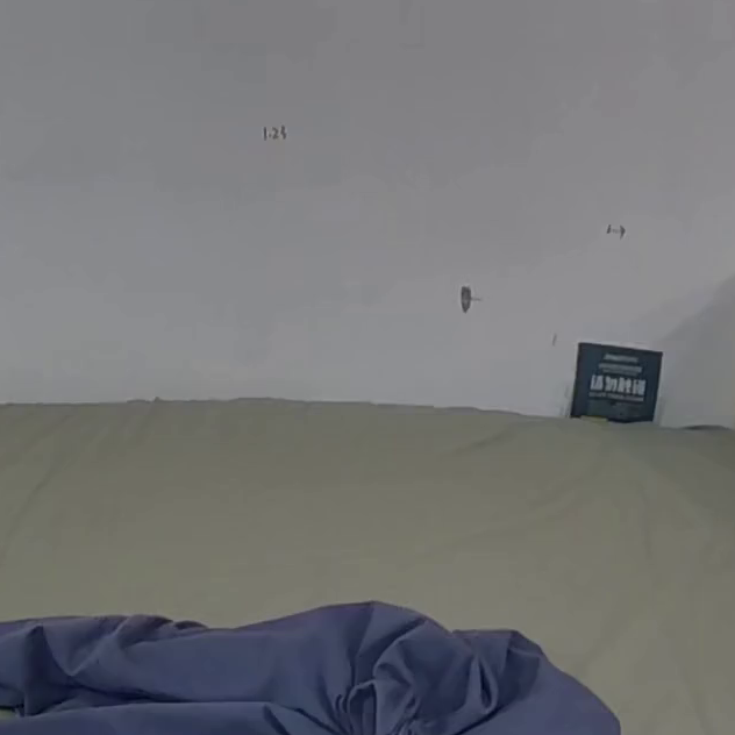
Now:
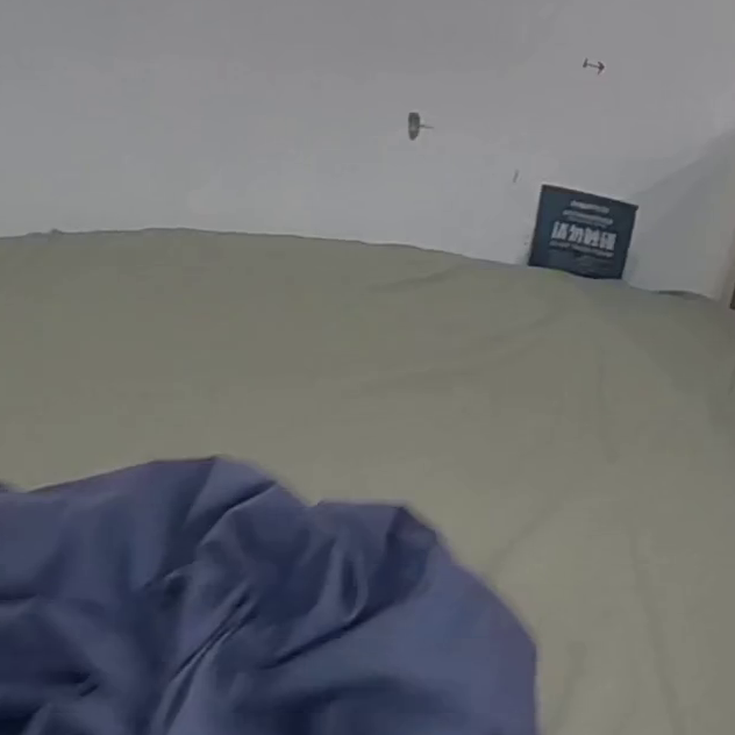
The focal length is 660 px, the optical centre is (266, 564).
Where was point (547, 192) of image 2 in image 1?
[583, 349]
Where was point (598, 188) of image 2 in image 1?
[627, 341]
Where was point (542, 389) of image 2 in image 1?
[598, 531]
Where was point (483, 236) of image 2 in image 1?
[531, 393]
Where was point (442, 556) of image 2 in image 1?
[546, 664]
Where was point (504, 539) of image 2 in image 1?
[583, 652]
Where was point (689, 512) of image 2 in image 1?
[722, 619]
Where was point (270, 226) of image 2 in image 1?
[344, 393]
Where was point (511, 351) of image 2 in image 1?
[569, 501]
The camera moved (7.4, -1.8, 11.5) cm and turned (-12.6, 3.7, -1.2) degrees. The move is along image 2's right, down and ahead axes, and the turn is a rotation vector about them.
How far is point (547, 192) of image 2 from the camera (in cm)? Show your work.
Same point in image 1: (583, 349)
Lens distortion: too large to triangulate
Depth by eye ≈ 90.5 cm
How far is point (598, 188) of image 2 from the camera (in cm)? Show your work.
Same point in image 1: (627, 341)
Lens distortion: too large to triangulate
Depth by eye ≈ 88.6 cm
